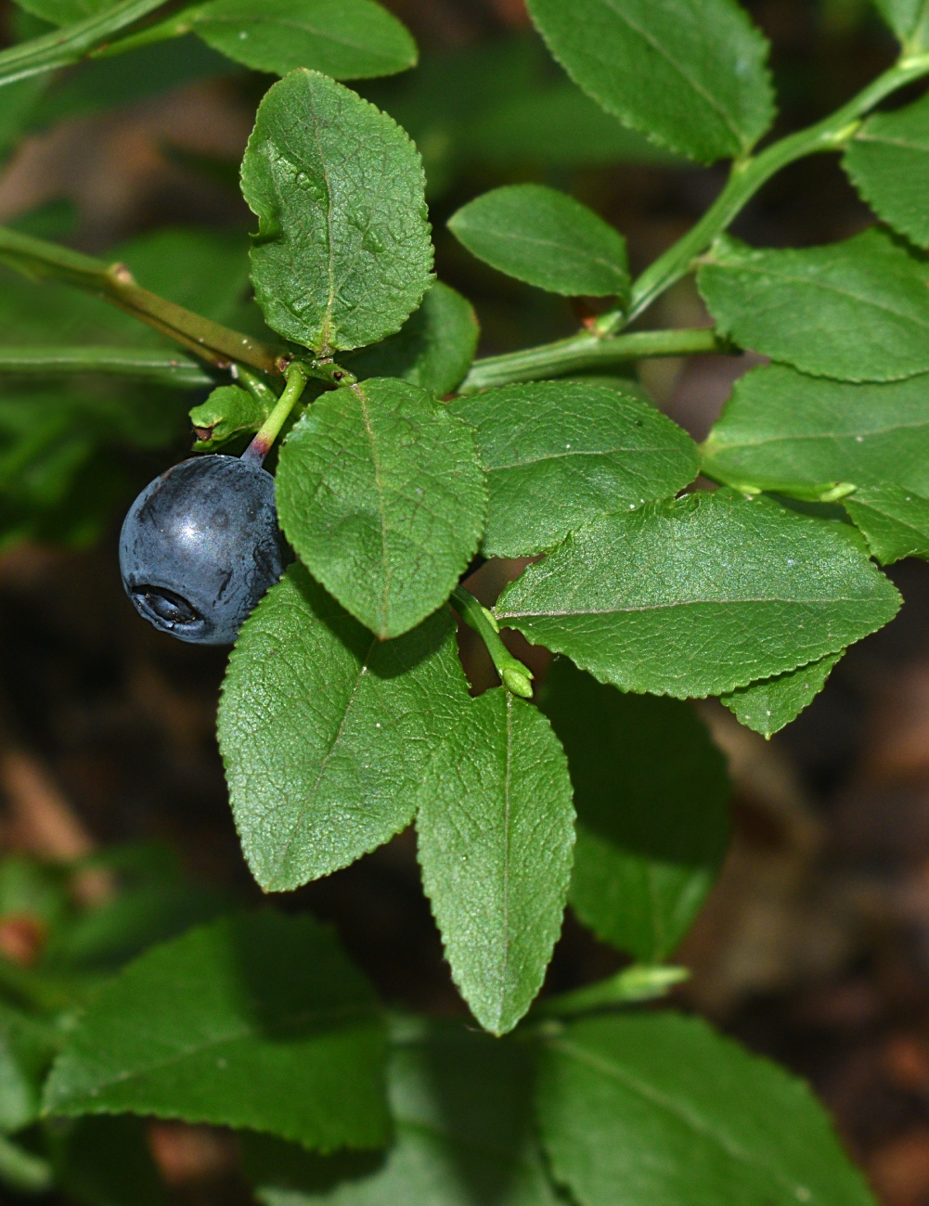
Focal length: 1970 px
Question: Which one is more in the foreground, the blueberry or the out-of-focus leaf @ (234,1036)?
Answer: The blueberry

Question: What depth does the camera see the small green leaflet @ (698,594) at in mm?
Answer: 96 millimetres

Question: How far away does pixel (169,581) sit from the point where this was shot in mm?
Answer: 94 millimetres

Question: What is the depth value of pixel (890,345) in mm?
Answer: 108 millimetres

Question: Compute the depth of pixel (850,270) in camera coordinates. [mm]
Answer: 110 millimetres

Question: Kindly provide the distance between the small green leaflet @ (698,594) and the blueberry @ (201,547). [mm]
Answer: 24 millimetres

